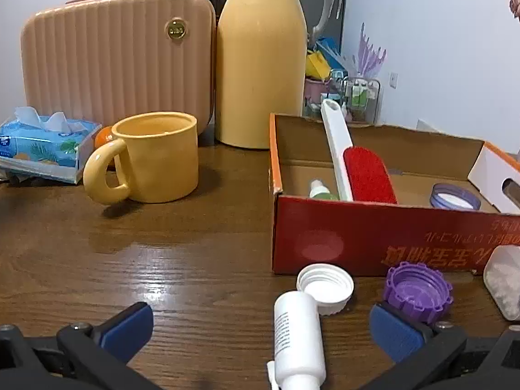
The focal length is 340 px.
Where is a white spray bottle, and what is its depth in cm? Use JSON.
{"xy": [297, 339], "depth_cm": 18.3}
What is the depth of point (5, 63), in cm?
208.6
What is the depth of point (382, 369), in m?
0.19
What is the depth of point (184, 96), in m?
0.46
